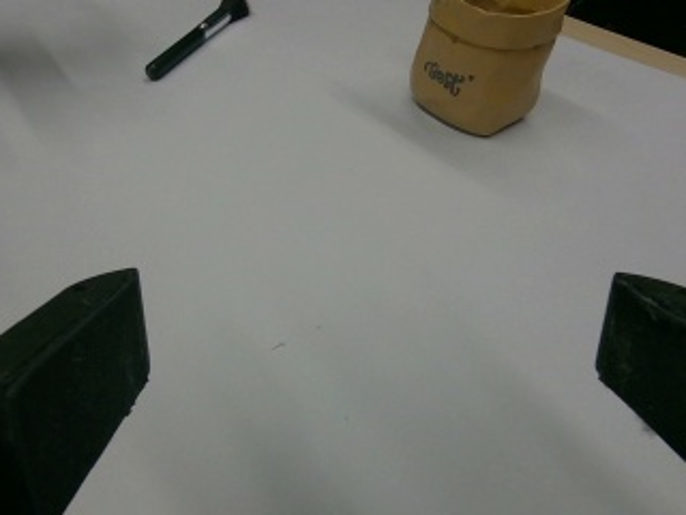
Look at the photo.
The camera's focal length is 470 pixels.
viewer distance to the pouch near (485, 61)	26.8 cm
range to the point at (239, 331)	19.8 cm
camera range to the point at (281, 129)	30.5 cm
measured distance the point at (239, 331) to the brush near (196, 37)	29.6 cm
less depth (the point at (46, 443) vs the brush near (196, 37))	the point at (46, 443)
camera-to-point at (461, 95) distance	28.9 cm
